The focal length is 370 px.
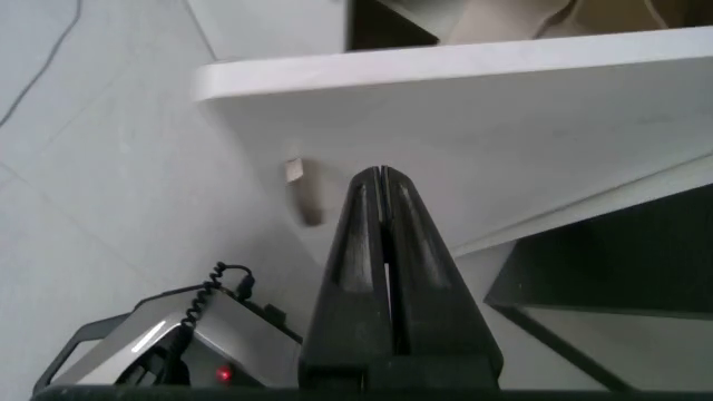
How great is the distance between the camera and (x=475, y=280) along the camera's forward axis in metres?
0.968

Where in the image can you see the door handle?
(301,192)

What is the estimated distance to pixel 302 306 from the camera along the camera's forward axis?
87.8cm

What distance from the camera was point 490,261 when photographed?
971 mm

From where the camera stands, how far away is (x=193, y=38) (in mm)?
946

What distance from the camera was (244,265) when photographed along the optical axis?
2.915 ft
